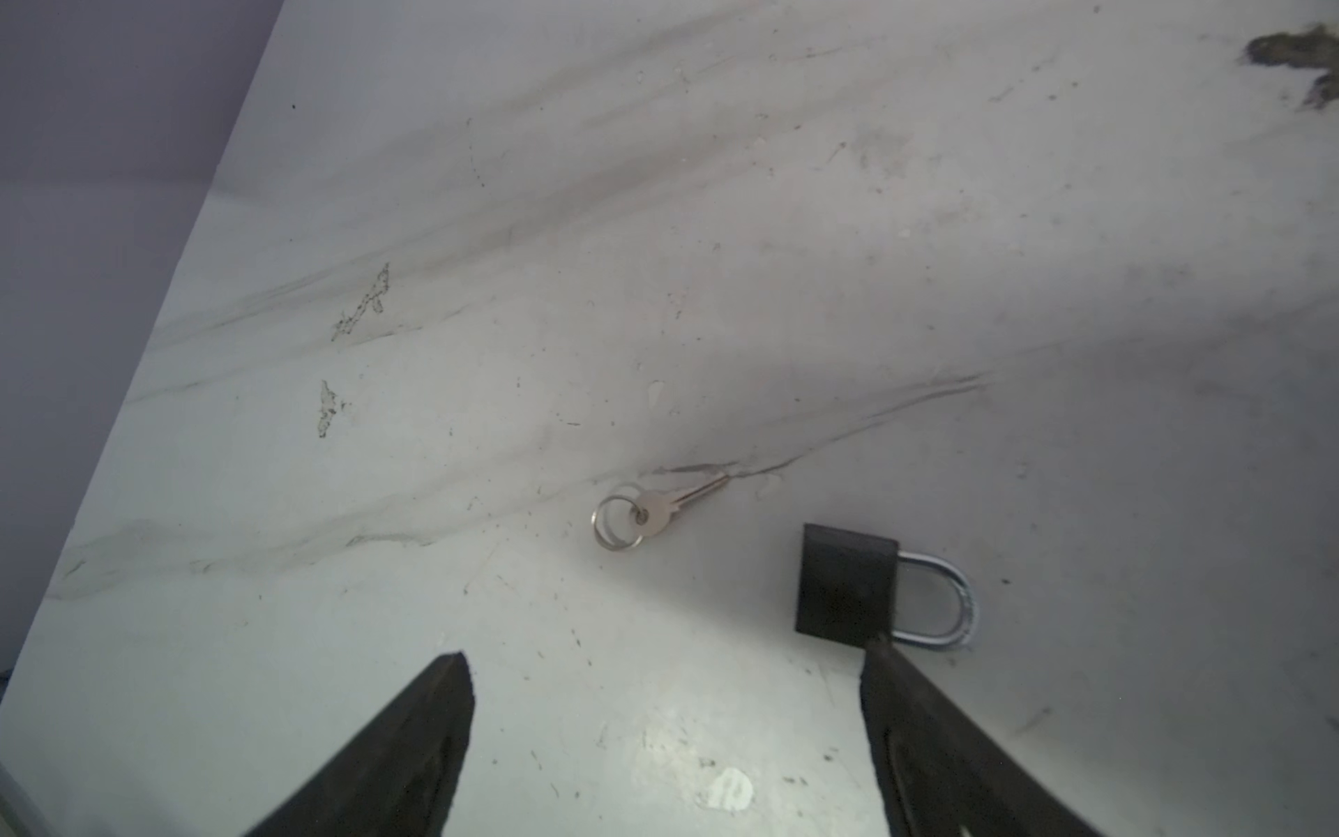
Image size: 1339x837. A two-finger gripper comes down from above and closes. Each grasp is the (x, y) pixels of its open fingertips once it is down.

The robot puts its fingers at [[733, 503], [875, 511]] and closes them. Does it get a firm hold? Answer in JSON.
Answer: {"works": false, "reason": "slips"}

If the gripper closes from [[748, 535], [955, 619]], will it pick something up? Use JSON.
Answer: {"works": true}

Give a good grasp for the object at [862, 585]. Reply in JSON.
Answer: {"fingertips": [[765, 566], [932, 603]]}

